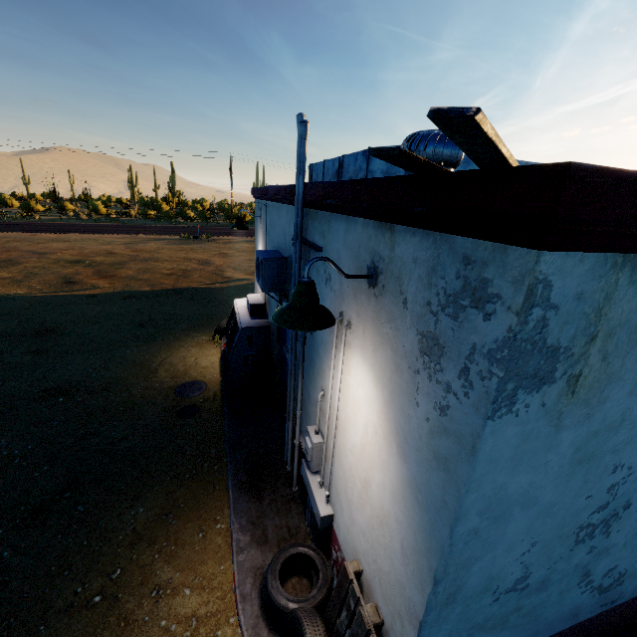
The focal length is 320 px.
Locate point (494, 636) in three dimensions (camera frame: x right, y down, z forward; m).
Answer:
(1.26, 2.29, 2.29)

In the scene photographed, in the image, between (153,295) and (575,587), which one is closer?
(575,587)

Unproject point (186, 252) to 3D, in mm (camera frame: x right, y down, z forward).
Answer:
(-9498, -4767, 22938)

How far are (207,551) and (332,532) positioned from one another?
1715 mm

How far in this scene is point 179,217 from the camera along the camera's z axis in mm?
44031

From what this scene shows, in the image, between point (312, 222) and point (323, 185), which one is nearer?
point (323, 185)

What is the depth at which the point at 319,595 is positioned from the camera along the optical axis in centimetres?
318

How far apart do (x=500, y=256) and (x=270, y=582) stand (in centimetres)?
376

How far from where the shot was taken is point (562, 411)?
5.00 feet

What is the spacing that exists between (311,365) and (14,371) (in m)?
8.43

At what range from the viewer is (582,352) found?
1407mm

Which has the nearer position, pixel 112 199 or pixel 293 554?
pixel 293 554

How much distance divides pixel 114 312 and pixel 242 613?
11.1 metres

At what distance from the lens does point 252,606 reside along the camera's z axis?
3395 mm

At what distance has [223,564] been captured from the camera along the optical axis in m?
3.81

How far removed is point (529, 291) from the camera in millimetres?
1177

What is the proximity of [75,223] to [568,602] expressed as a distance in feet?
142

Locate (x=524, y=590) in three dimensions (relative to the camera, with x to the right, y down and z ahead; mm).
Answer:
(1391, 1843, 2156)

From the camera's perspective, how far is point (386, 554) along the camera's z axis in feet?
7.53

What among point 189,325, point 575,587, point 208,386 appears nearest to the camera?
point 575,587

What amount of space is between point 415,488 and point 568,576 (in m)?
1.55

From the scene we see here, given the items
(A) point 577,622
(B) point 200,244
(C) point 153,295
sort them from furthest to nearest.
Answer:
(B) point 200,244 → (C) point 153,295 → (A) point 577,622

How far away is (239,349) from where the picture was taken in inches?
267
